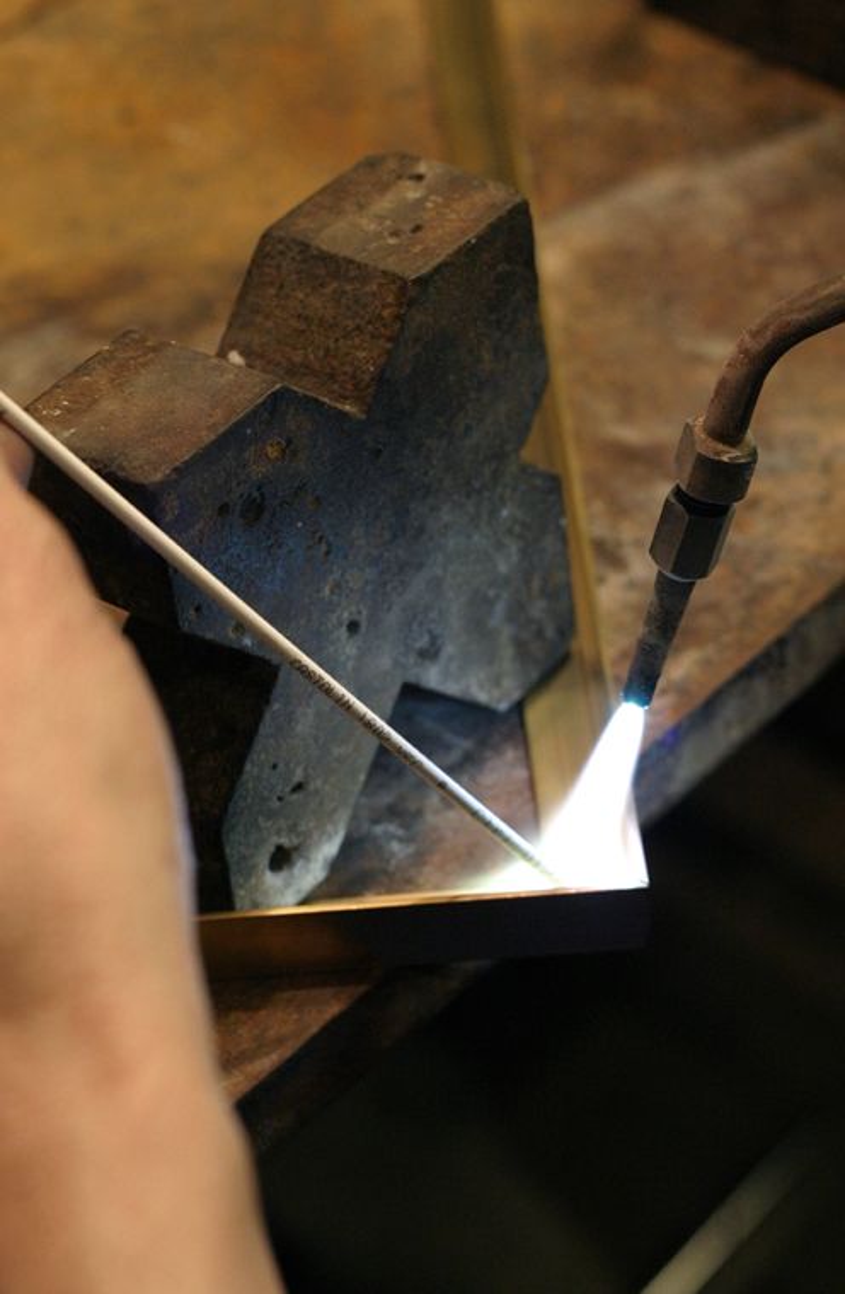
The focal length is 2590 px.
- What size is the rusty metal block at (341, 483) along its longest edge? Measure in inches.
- Around 6 inches
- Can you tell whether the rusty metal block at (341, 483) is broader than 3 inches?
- Yes
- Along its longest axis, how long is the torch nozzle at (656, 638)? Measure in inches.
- Around 1 inch
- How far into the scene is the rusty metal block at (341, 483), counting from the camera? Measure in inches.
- Around 21 inches
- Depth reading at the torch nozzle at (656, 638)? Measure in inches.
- Around 21 inches
